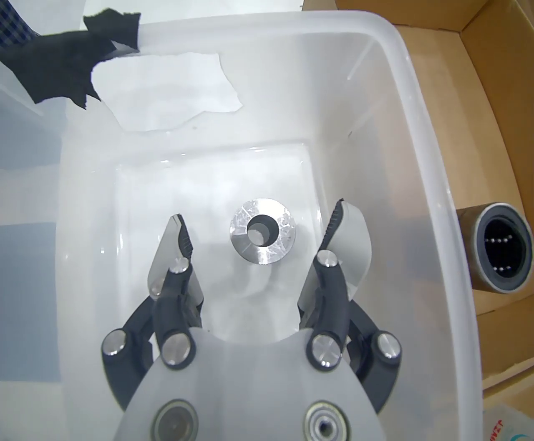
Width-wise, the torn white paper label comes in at 6.8 centimetres.
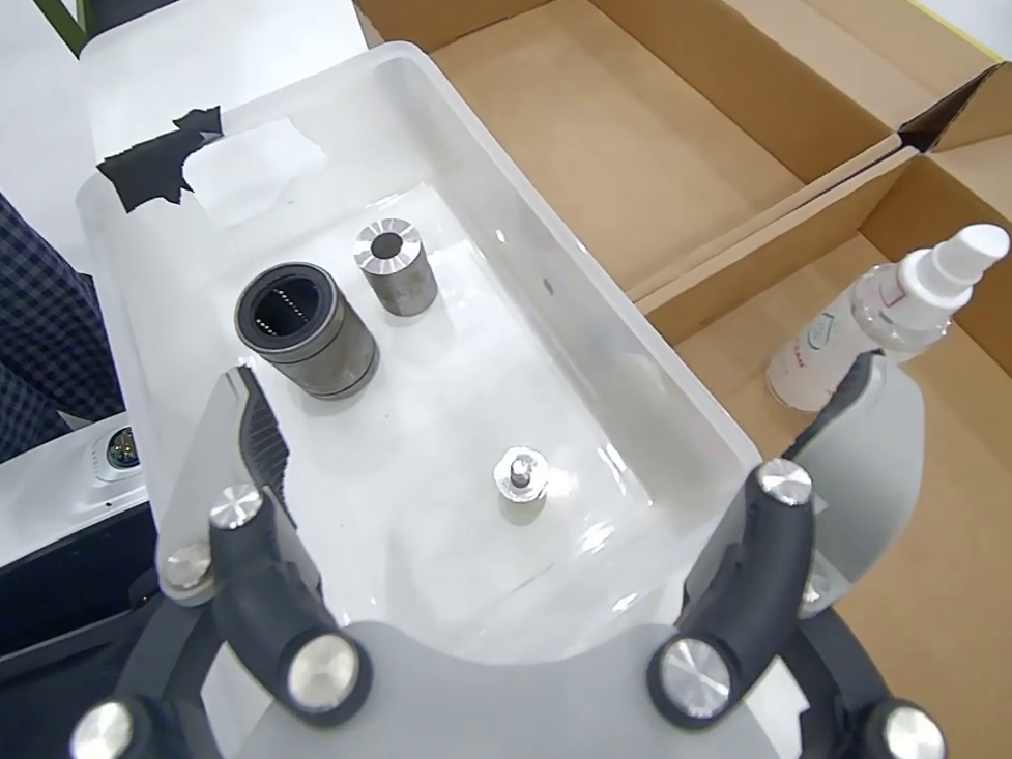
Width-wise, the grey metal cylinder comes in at 3.5 centimetres.
